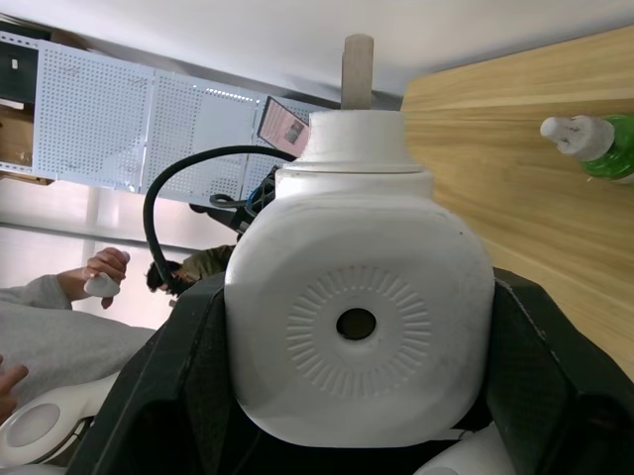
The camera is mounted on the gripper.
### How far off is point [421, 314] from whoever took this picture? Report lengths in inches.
3.0 inches.

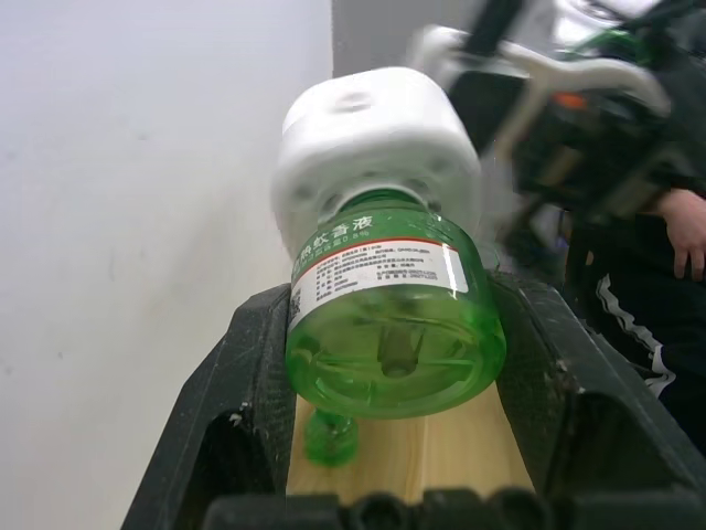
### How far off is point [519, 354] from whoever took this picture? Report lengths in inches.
2.9 inches.

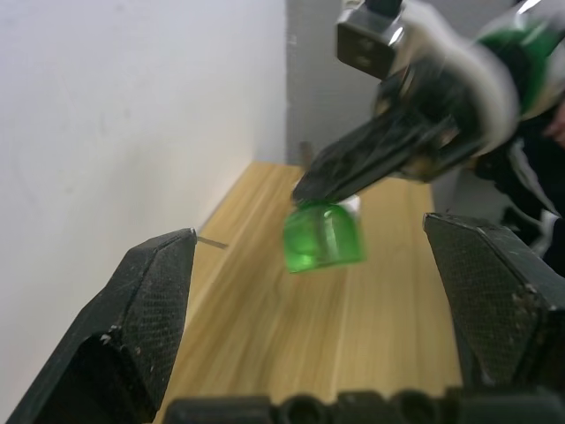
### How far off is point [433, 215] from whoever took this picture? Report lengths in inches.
4.1 inches.

